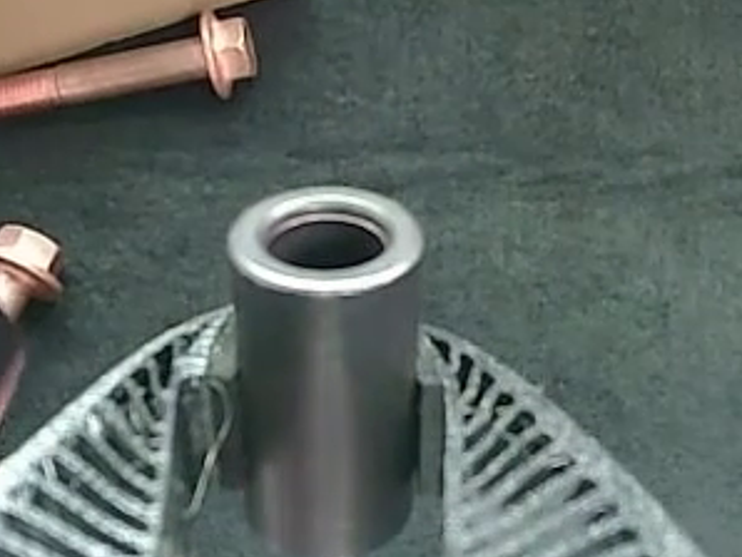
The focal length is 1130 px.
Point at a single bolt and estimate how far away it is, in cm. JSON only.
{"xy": [103, 70], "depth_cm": 27.0}
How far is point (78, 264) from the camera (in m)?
0.26
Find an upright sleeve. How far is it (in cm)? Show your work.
Location: (319, 438)
Edge pixels: (237, 376), (417, 376)
Span in the image = 417 - 237 = 180 px
True span ≈ 1.9 cm
Distance = focal length * true span / span in the image = 1130 * 1.9 / 180 = 11.9 cm
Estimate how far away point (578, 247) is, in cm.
25.6
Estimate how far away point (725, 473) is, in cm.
23.5
